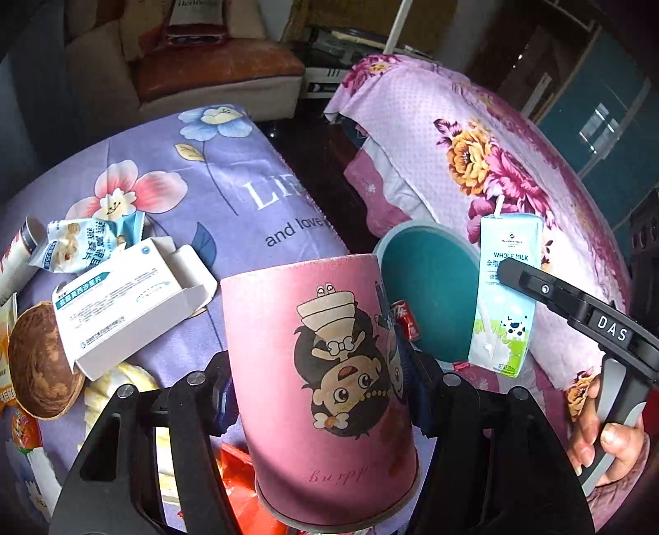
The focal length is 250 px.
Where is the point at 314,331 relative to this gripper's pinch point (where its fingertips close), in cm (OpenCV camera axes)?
(-0.2, -1.7, -6.1)

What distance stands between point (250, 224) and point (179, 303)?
0.104 meters

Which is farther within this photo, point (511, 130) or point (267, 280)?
point (511, 130)

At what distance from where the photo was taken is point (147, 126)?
27.3 cm

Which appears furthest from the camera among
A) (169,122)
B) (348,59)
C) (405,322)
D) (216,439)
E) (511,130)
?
(348,59)

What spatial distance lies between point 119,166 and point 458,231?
0.593 metres

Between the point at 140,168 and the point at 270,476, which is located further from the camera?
the point at 140,168

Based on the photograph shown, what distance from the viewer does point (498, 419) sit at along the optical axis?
2.19 inches

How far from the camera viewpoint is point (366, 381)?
6.9 cm

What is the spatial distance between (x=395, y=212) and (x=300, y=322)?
59.0cm

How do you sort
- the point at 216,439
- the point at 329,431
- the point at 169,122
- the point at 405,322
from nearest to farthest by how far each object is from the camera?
the point at 329,431 → the point at 216,439 → the point at 169,122 → the point at 405,322

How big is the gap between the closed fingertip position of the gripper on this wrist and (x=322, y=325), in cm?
6.3

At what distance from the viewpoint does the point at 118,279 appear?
147mm

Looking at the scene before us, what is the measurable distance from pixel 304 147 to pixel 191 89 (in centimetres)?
60.5

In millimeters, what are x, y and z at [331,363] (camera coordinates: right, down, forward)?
(3, 27, 69)

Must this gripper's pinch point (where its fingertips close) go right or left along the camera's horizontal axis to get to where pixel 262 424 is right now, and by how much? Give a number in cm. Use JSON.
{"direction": "left", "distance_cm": 1.9}

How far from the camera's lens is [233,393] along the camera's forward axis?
0.079m

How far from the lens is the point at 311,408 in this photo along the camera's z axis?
0.065 m

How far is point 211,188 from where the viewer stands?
247 millimetres

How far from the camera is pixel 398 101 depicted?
0.456 meters

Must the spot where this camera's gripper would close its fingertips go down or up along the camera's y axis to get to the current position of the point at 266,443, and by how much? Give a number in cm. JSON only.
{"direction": "down", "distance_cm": 2.2}

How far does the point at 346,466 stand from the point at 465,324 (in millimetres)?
426

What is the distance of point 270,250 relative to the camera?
22.9cm

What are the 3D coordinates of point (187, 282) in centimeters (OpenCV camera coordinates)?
(-11.1, 1.3, 18.7)

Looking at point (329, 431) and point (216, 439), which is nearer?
point (329, 431)

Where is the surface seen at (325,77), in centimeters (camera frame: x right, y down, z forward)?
(1.9, -100.1, 105.7)
